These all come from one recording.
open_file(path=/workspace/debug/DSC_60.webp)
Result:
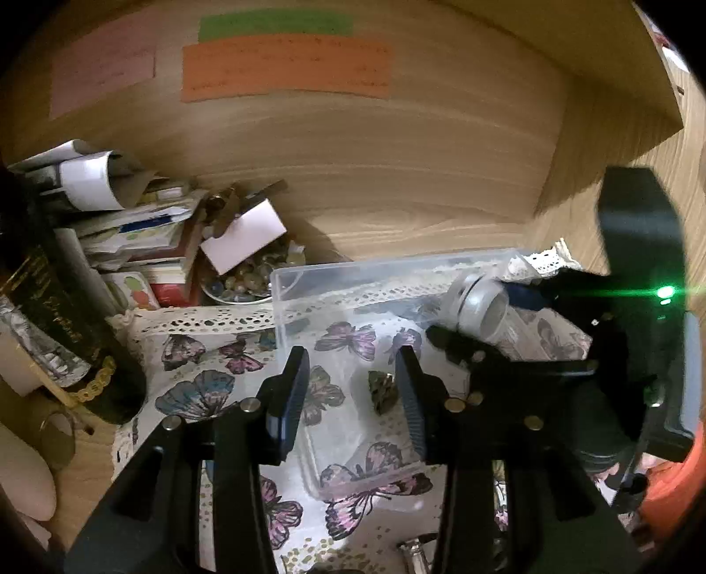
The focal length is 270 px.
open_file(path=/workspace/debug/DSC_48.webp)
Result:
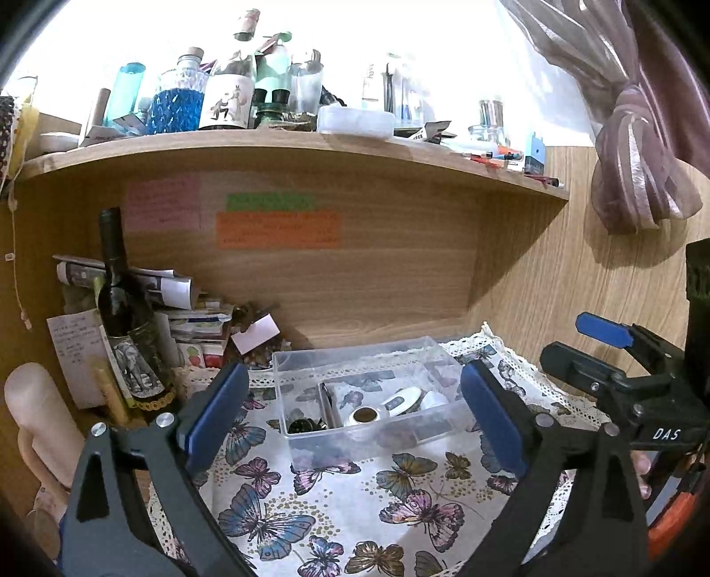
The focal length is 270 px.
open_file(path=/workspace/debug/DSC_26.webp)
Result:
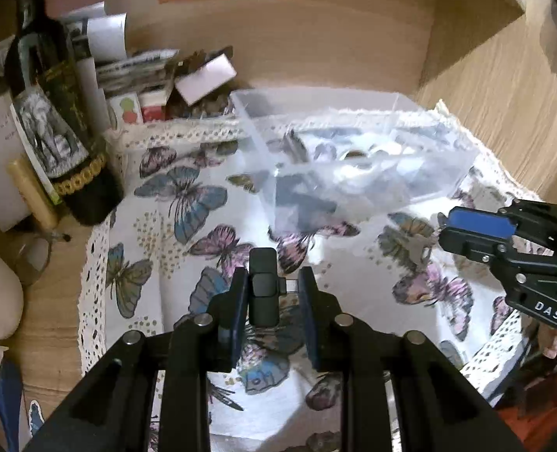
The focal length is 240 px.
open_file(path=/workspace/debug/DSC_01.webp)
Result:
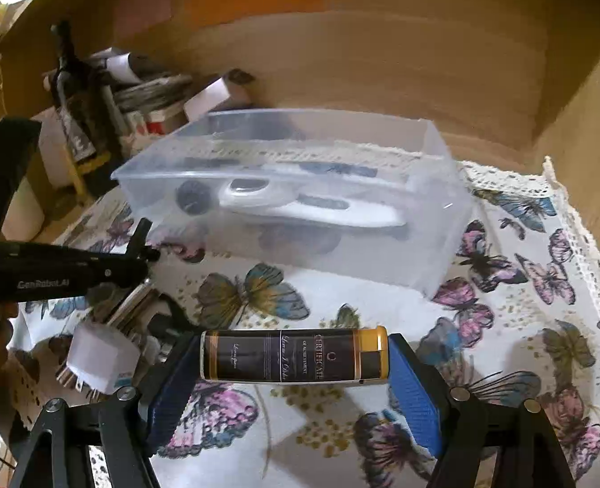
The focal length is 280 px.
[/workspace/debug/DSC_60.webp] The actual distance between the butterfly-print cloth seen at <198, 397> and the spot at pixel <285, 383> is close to 140 millimeters.
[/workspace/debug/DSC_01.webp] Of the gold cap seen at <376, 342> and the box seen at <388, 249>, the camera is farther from the box.
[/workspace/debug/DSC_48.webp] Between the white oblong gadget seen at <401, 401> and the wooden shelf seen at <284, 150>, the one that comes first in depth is the wooden shelf.
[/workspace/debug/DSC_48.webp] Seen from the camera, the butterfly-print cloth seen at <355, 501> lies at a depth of 223 millimeters.
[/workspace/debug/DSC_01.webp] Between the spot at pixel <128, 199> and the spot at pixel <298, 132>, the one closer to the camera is the spot at pixel <128, 199>.
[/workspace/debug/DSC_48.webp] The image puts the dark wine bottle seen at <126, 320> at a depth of 214 millimeters.
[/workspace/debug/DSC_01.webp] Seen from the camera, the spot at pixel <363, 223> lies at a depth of 153 millimeters.
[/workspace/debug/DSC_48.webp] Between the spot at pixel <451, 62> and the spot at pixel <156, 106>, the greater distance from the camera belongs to the spot at pixel <451, 62>.
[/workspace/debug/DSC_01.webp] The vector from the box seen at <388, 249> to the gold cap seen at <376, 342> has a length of 71 millimeters.
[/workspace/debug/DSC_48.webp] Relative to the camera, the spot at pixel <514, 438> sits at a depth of 63 millimeters.
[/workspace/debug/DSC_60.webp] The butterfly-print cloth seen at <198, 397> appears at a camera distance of 175 millimeters.
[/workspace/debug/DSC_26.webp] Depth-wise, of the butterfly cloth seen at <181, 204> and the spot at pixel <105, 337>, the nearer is the spot at pixel <105, 337>.
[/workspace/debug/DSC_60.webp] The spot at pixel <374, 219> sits 330 millimeters from the camera.
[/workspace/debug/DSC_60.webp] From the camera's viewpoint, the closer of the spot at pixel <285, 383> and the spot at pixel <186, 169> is the spot at pixel <285, 383>.
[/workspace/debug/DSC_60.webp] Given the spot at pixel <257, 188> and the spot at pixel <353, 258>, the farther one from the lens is the spot at pixel <353, 258>.
